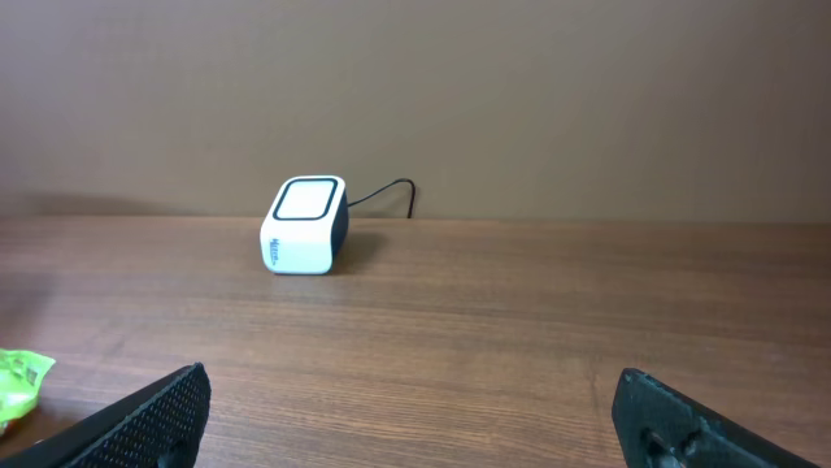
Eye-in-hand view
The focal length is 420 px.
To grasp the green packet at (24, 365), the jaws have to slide left.
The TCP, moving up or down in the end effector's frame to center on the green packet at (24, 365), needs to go 15.3cm down.
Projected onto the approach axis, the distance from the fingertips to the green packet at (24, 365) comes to 17.3cm.
